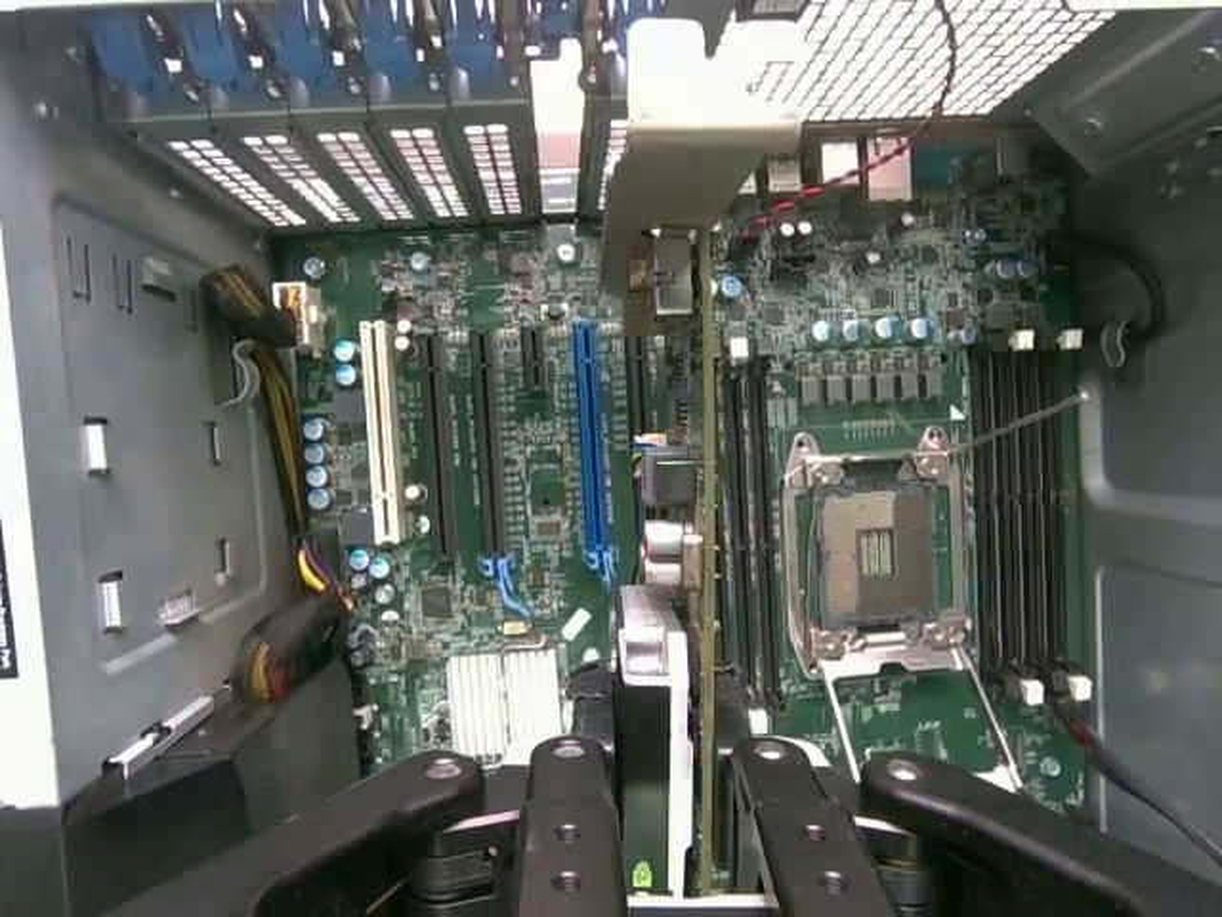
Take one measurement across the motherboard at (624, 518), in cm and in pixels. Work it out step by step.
True size: about 30.9 cm
Endpoints: (337, 540), (1075, 484)
Size in the image = sqrt((1075 - 337)^2 + (540 - 484)^2) = 740 px
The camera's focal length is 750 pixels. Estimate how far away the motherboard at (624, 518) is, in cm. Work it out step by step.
Distance = focal length * true size / size in the image = 750 * 30.9 / 740 = 31.3 cm
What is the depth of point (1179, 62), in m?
0.207
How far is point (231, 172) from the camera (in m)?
0.228
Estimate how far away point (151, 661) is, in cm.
19.8
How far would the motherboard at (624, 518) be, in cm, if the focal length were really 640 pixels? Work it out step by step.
Distance = focal length * true size / size in the image = 640 * 30.9 / 740 = 26.7 cm
